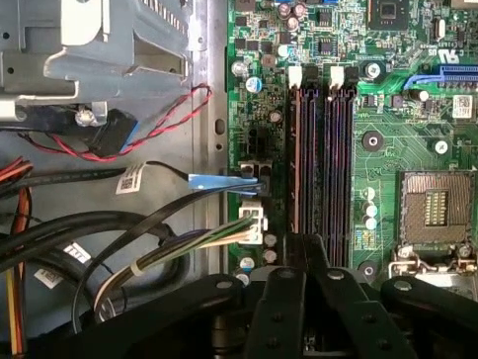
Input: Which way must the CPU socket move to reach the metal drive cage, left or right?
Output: left
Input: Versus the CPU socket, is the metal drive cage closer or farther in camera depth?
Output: closer
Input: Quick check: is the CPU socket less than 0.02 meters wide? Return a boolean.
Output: false
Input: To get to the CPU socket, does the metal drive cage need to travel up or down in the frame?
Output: down
